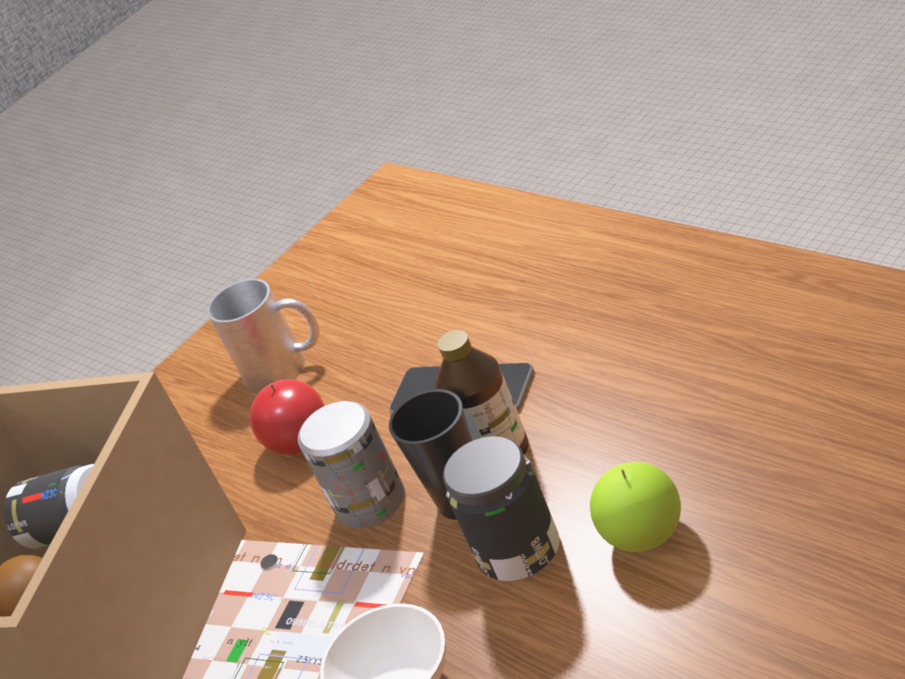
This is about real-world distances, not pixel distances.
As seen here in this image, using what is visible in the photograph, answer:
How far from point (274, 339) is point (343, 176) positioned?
2052 millimetres

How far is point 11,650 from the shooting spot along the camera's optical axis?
1227 millimetres

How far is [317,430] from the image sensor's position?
145.4 centimetres

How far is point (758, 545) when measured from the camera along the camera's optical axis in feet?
4.32

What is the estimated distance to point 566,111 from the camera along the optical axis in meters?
3.60

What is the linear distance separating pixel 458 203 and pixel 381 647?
2.327 feet

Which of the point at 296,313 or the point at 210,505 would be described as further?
the point at 296,313

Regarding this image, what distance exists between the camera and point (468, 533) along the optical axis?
4.424 ft

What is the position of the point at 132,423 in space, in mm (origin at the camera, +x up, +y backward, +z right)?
(-76, -1376, -291)

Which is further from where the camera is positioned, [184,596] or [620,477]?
[184,596]

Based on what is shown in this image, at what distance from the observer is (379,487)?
1.47 meters

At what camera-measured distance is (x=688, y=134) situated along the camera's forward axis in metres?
3.35

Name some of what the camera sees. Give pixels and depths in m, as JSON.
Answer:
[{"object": "jar", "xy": [501, 508], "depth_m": 1.314}, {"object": "bottle", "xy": [479, 389], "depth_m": 1.434}]

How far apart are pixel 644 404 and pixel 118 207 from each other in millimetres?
2697

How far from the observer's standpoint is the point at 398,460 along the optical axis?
5.102ft

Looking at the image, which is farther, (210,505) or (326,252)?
(326,252)

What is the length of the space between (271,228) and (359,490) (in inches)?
87.70

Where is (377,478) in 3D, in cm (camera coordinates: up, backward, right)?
(-13.4, -146.1, -7.2)
